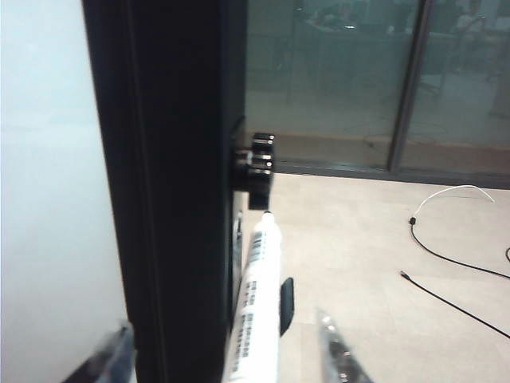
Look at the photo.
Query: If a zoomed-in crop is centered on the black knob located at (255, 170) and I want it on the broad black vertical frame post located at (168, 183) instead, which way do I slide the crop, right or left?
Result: left
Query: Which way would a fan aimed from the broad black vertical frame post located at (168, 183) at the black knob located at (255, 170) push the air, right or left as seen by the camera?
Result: right
